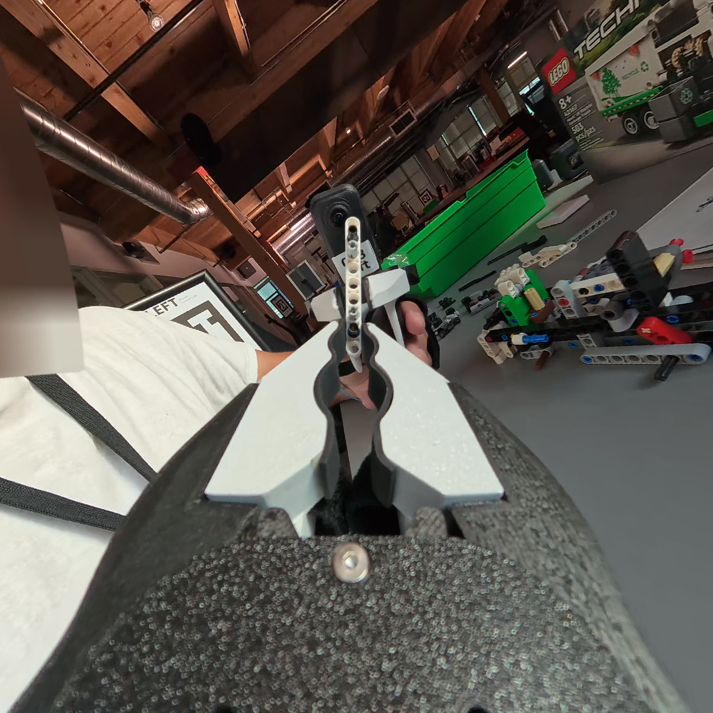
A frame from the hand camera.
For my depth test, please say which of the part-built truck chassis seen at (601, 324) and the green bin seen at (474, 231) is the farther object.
The green bin lies farther out.
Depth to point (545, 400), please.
Looks like 0.19m.
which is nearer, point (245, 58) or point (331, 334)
Point (331, 334) is nearer.
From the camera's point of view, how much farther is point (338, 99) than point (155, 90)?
0.73m, approximately.
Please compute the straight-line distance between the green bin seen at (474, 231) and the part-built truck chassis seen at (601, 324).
~0.43m
